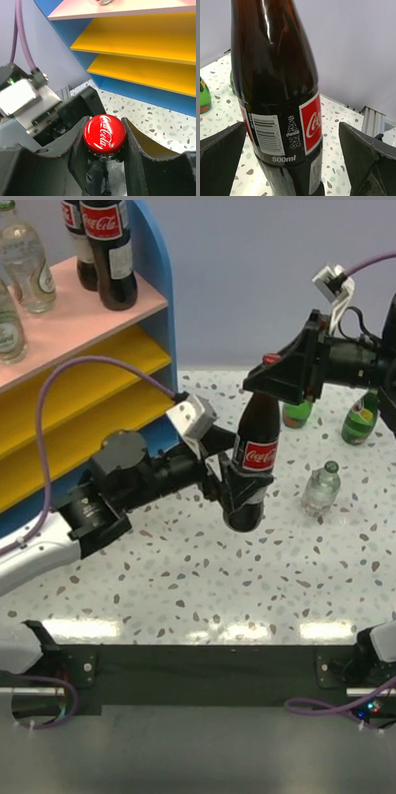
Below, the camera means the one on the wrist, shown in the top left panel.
camera range to the surface at (21, 58): 76.1 centimeters
depth reading for the red cap at (104, 134): 9.7 centimeters
the surface at (96, 98) depth value: 22.6 centimeters
closer one (the surface at (62, 119), the surface at (168, 162)): the surface at (168, 162)
the surface at (163, 117) depth estimate: 58.9 centimeters
the surface at (18, 108) distance from viewpoint: 17.4 centimeters
